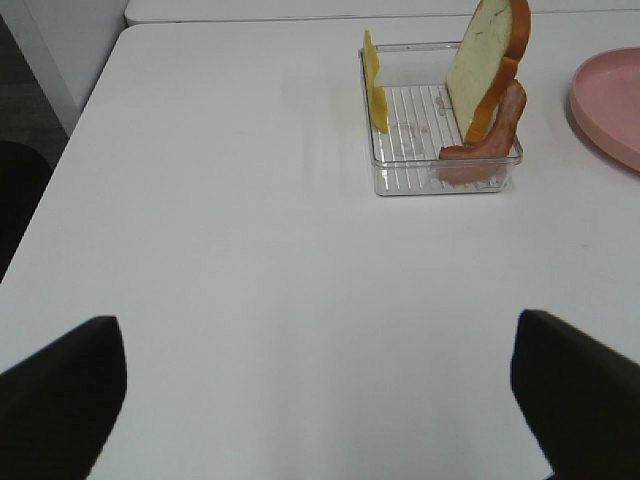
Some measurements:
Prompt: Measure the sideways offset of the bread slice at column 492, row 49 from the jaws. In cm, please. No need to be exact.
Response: Close to 17 cm to the right.

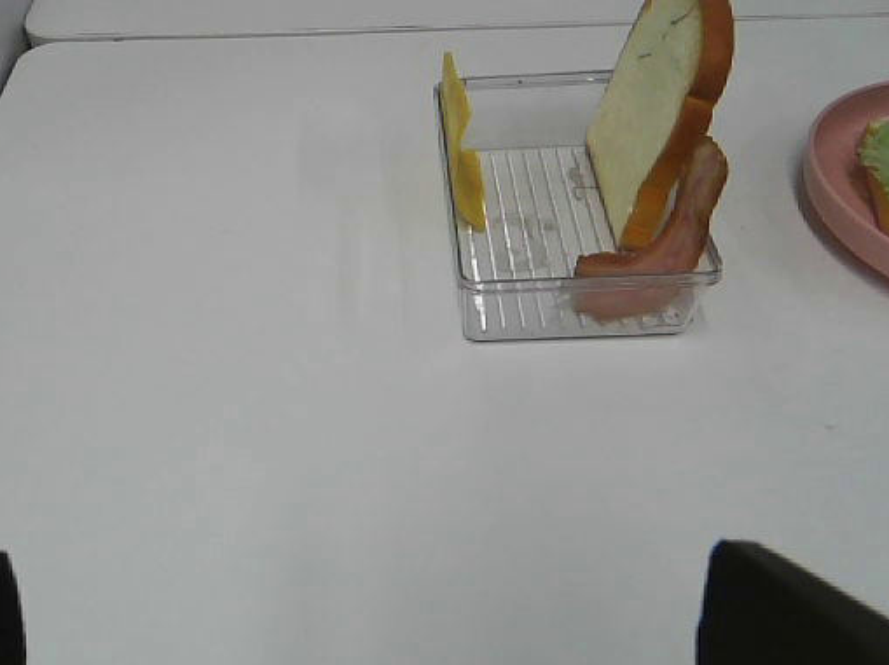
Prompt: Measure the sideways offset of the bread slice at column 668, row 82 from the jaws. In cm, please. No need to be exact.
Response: Close to 17 cm to the right.

